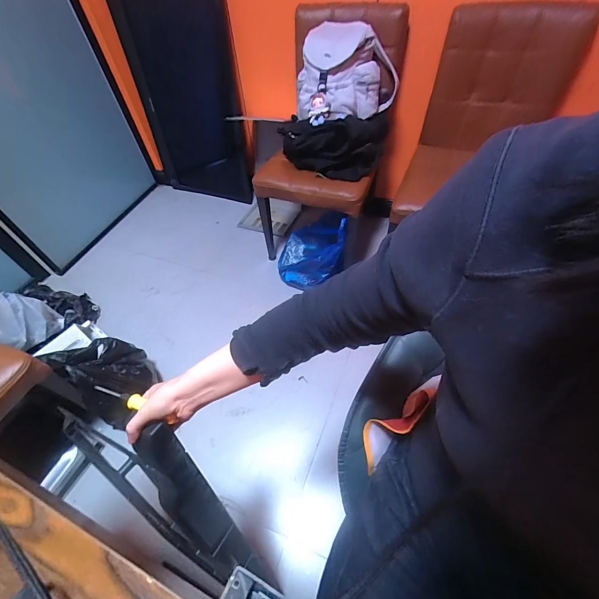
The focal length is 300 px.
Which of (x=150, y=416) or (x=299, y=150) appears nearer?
(x=150, y=416)

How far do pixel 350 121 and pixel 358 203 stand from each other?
25.1 centimetres

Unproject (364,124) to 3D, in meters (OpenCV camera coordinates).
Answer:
(0.212, -0.569, 0.983)

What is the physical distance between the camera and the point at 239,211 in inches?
64.68

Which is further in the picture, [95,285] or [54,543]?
[95,285]

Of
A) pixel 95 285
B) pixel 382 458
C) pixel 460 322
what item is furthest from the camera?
pixel 95 285

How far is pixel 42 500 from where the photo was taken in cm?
27.8

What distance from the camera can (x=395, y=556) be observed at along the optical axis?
413 millimetres

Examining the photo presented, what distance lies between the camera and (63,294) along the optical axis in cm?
133.5

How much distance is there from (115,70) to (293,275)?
5.470 ft

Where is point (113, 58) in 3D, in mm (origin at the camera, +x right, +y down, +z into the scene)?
(-1054, -1367, 1713)

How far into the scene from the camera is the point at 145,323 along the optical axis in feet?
4.11

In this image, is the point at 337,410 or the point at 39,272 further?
the point at 39,272

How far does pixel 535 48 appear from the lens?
80.5 cm

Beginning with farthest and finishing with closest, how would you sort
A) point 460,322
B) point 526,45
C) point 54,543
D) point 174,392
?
point 526,45, point 174,392, point 54,543, point 460,322

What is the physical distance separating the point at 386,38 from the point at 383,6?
3.94 inches

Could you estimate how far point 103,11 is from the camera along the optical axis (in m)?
1.54

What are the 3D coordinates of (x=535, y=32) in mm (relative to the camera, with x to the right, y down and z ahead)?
(604, -684, 776)

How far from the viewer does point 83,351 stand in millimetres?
924

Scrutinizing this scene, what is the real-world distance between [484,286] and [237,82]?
239.0 cm

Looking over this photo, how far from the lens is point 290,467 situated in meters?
0.95

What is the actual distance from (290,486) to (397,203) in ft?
3.27

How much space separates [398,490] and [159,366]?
3.325 ft
